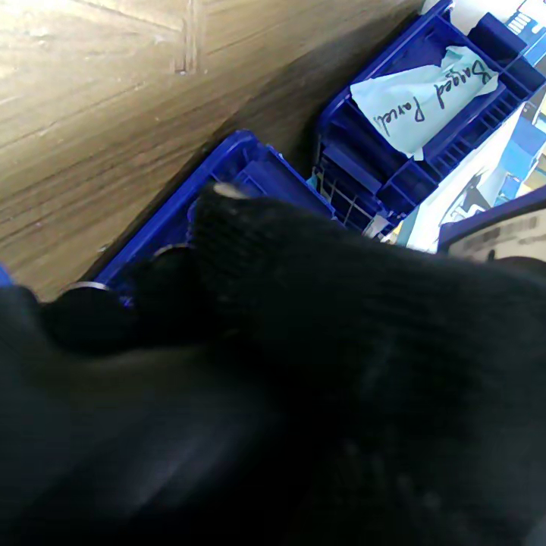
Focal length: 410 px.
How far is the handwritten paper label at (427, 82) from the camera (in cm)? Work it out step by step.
Real span ≈ 12.6 cm
Edge pixels: (377, 131), (466, 47)
Apparent span = √((466 - 377)² + (131 - 47)²) = 122 px
Depth = focal length · real span / apparent span = 410 · 12.6 / 122 = 42.3 cm
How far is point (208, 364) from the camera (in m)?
0.074
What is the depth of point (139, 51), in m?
0.194
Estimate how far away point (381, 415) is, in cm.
6.6
